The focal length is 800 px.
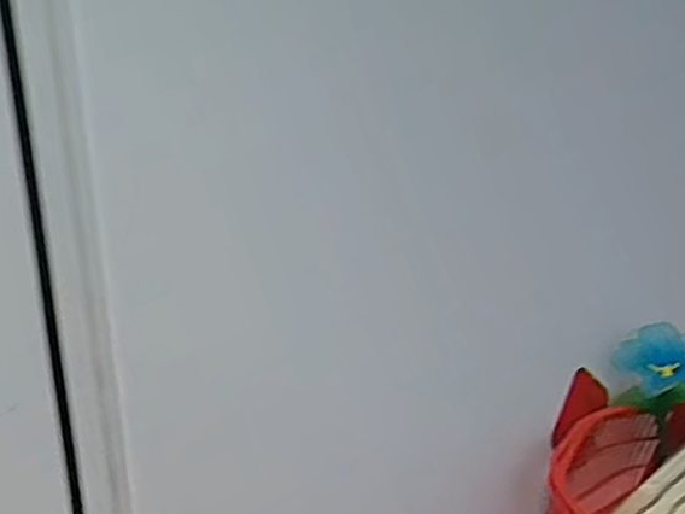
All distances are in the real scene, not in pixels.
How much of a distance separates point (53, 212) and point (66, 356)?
0.050 meters

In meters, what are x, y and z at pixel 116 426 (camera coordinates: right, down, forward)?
(-0.084, 0.063, 0.298)

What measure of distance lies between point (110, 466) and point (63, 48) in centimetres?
14.9

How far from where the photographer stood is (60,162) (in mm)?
268

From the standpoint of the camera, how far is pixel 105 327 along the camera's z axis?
0.290 meters

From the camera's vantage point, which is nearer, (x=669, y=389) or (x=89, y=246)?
(x=89, y=246)

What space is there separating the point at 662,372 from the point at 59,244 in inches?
16.30

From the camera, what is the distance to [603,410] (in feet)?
1.833

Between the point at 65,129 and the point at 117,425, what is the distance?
0.363 ft

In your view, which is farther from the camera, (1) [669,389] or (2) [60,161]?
(1) [669,389]

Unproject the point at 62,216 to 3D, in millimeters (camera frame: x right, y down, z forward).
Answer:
(-95, -14, 269)

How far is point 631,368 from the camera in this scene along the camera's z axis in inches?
21.54

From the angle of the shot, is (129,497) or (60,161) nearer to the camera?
(60,161)

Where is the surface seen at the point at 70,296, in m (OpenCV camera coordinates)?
(-0.093, 0.013, 0.274)

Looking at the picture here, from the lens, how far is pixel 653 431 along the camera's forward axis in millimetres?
589

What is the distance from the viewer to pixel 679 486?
469mm

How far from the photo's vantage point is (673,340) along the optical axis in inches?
21.25

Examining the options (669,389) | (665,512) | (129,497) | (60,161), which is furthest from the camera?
(669,389)

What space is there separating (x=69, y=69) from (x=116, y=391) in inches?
4.61

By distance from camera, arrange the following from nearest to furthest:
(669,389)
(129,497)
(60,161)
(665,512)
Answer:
(60,161) < (129,497) < (665,512) < (669,389)

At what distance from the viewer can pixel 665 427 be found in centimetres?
58.8

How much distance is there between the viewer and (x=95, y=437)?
0.942 feet

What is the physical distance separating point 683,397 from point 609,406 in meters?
0.048
